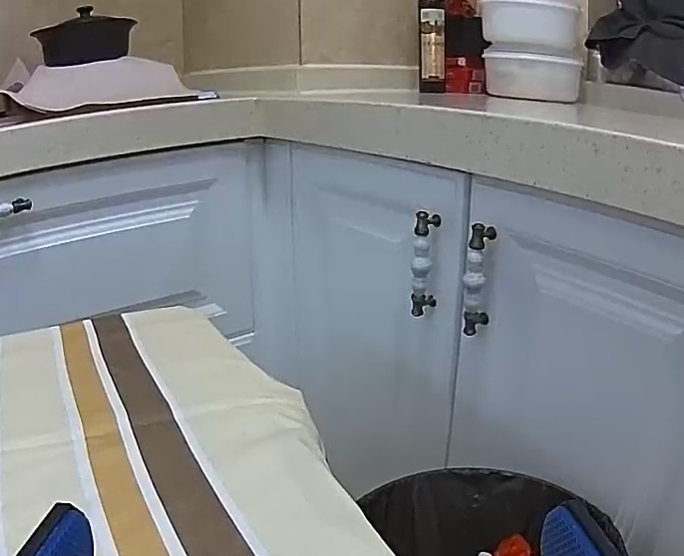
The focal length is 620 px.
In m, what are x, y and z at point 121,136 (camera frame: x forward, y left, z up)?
(0.759, 0.286, 0.192)

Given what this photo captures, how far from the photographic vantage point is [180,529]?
11.19 inches

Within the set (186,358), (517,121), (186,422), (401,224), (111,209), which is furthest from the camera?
(111,209)

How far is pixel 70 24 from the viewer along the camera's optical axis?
36.15 inches

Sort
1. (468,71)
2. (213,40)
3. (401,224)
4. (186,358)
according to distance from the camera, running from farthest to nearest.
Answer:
1. (213,40)
2. (468,71)
3. (401,224)
4. (186,358)

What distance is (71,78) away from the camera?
857 mm

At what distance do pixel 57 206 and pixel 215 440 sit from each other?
524 mm

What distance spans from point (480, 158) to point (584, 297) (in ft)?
0.53

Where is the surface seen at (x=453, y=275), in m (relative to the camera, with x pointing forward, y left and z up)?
(0.659, -0.120, 0.004)

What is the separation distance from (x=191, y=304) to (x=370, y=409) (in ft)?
1.02

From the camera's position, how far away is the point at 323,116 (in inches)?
29.50

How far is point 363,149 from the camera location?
704mm

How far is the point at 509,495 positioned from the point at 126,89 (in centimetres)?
77.3

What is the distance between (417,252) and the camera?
0.65 metres

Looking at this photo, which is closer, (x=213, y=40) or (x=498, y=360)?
(x=498, y=360)

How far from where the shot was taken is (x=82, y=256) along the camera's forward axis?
2.568 ft

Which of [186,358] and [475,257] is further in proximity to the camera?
[475,257]

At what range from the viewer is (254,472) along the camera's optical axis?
0.33 metres

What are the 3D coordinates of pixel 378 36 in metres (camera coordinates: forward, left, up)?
(1.068, -0.068, 0.444)

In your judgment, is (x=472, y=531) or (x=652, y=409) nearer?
(x=652, y=409)

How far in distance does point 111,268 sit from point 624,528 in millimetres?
715

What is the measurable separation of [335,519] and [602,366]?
33.8 centimetres

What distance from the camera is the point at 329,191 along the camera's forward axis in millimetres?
812
